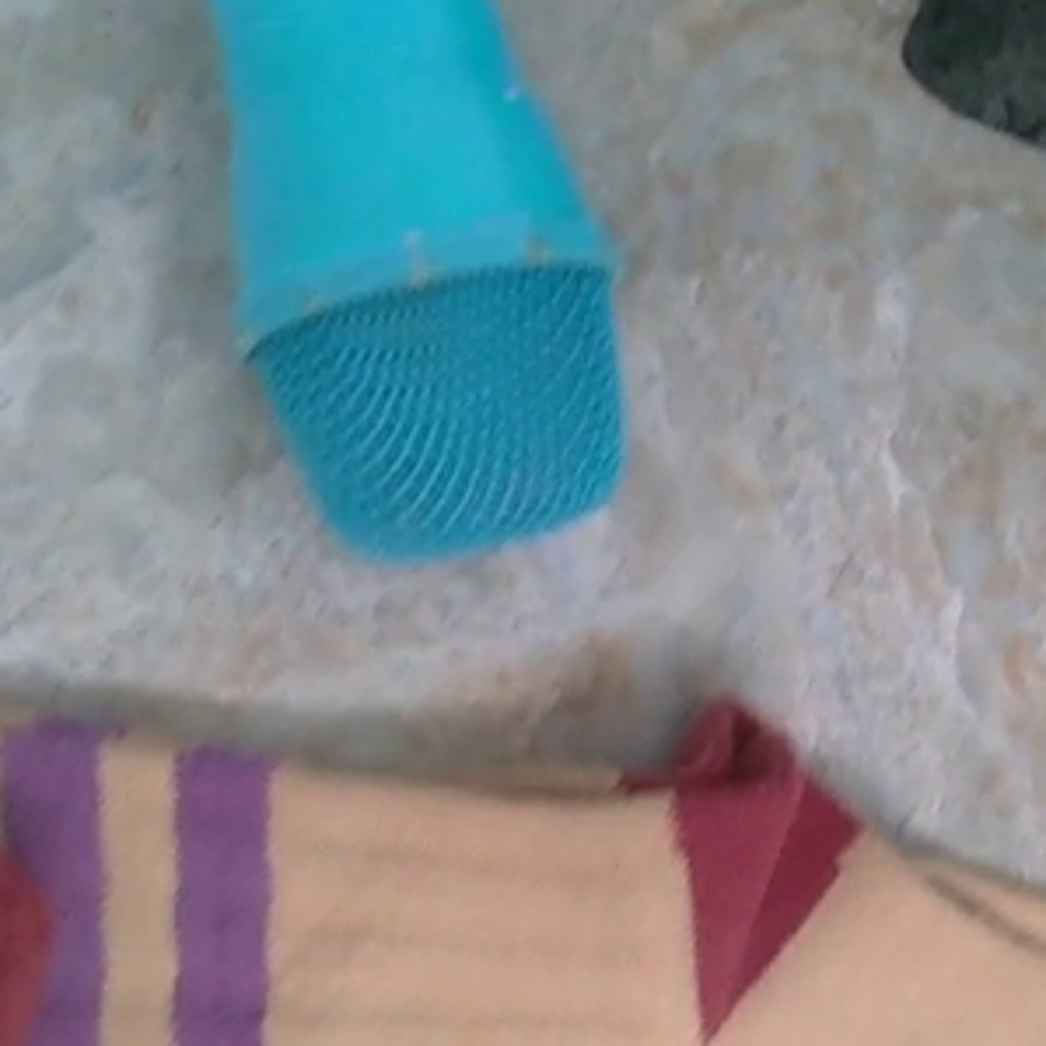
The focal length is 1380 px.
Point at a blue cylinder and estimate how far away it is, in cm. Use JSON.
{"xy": [407, 222], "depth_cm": 15.4}
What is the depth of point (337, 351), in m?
0.157
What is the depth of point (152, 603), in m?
0.191
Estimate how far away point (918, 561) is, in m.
0.233
